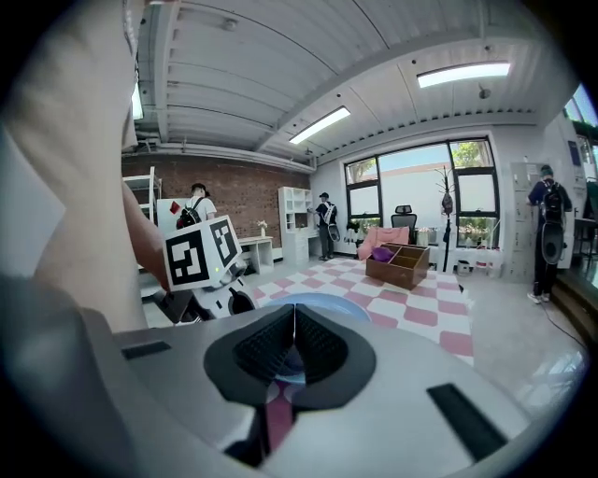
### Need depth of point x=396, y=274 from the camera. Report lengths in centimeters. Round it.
41cm.

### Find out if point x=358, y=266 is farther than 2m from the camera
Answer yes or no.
No.

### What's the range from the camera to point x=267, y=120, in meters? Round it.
2.15m.

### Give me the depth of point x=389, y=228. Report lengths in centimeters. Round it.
204cm.

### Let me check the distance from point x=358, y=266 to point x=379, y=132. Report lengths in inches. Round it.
135in.

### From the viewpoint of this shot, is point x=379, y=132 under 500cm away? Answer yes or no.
Yes.

